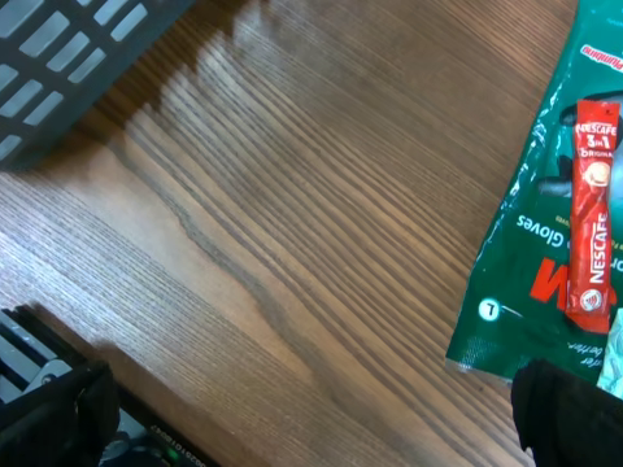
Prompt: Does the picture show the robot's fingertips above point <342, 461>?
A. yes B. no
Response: A

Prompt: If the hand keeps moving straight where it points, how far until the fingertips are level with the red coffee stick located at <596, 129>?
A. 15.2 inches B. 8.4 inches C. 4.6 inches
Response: B

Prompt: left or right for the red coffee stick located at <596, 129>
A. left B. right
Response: B

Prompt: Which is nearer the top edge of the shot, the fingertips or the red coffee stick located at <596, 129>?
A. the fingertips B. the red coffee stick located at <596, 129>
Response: B

